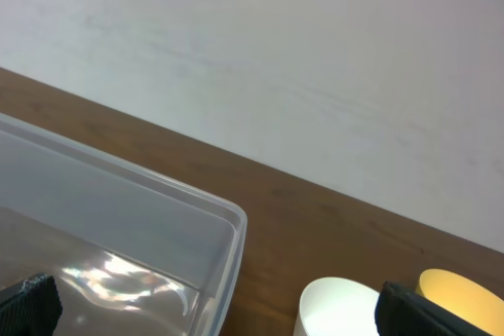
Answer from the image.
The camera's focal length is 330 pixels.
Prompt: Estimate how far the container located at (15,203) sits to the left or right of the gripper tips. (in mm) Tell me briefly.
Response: Close to 208 mm to the left.

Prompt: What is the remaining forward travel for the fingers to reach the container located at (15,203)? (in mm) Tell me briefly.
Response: Approx. 234 mm.

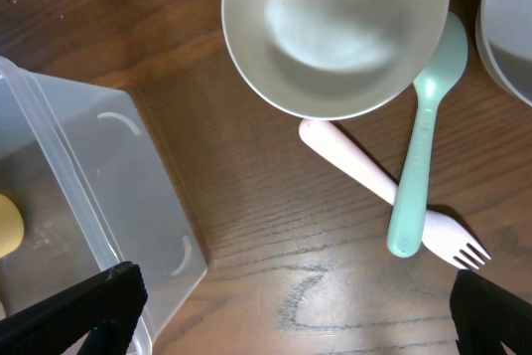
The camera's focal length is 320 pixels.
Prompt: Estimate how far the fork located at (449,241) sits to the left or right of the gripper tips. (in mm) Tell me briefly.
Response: Close to 104 mm to the right.

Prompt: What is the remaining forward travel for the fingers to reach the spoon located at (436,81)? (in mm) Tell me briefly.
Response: Approx. 135 mm.

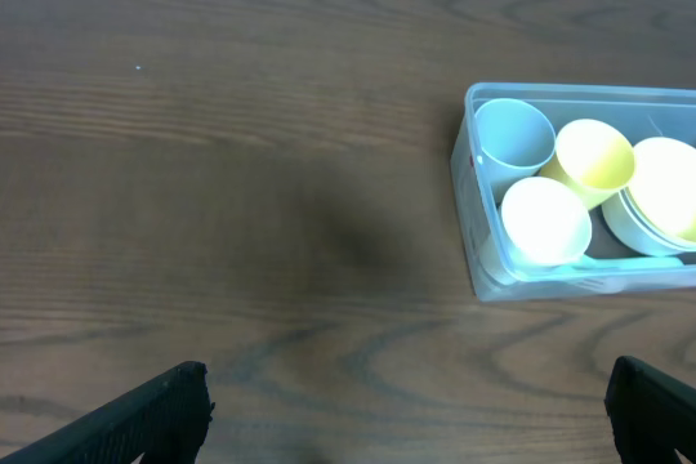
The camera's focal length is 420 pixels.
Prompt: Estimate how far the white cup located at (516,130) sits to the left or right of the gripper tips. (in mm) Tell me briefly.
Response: Close to 108 mm to the right.

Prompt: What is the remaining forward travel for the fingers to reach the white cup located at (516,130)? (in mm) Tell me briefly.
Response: Approx. 325 mm.

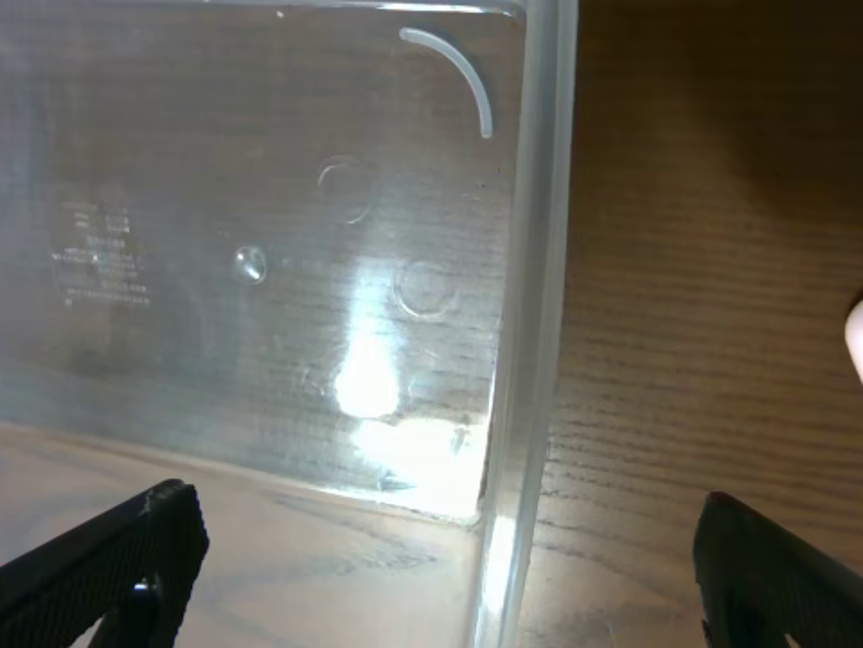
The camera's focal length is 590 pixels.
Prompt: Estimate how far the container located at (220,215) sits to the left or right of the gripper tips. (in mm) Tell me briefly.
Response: Close to 74 mm to the left.

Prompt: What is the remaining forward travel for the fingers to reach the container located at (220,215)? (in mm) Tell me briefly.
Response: Approx. 118 mm.

